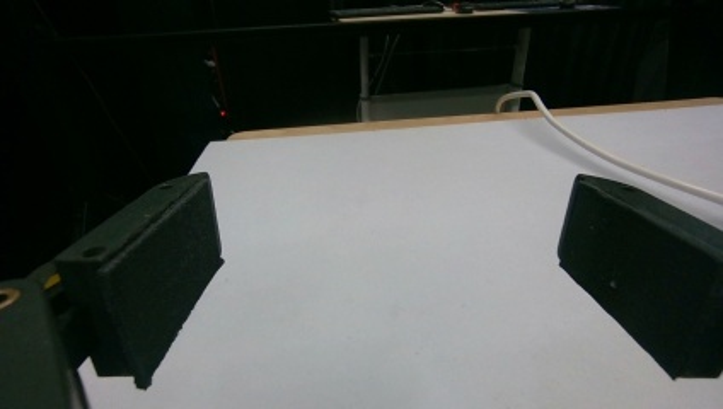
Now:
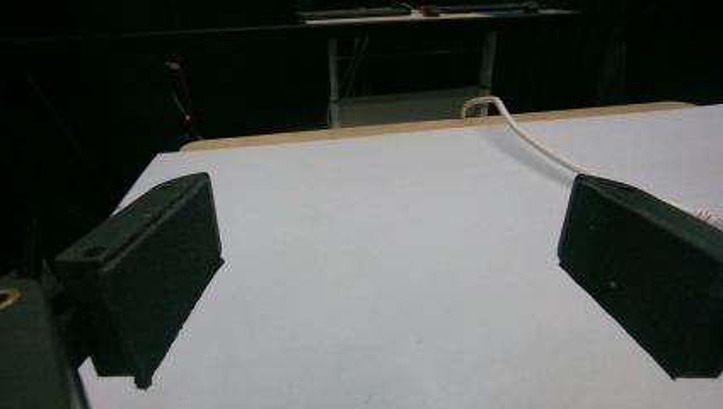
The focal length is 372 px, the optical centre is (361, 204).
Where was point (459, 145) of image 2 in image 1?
[496, 138]
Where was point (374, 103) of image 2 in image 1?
[403, 100]
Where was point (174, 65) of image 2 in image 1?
[211, 63]
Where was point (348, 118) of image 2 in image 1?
[378, 114]
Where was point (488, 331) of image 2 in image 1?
[529, 304]
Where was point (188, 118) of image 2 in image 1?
[223, 113]
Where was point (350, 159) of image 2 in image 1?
[389, 149]
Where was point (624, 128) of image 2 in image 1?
[666, 123]
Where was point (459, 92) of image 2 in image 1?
[490, 90]
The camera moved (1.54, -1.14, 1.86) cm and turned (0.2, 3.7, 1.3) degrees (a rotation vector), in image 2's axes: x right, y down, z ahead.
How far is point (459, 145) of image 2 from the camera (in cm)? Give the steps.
Same point in image 1: (496, 138)
Lens distortion: small
With the camera's turn undone = (496, 138) rotated by (-0.2, -3.7, -1.3) degrees = (468, 138)
Parallax in x = 468 − 459 = 9 px, too small to triangulate
Depth ≈ 42.8 cm
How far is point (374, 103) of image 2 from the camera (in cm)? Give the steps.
Same point in image 1: (403, 100)
Lens distortion: small
With the camera's turn undone = (403, 100) rotated by (-0.2, -3.7, -1.3) degrees = (376, 101)
Parallax in x = 376 − 374 = 2 px, too small to triangulate
Depth ≈ 185.5 cm
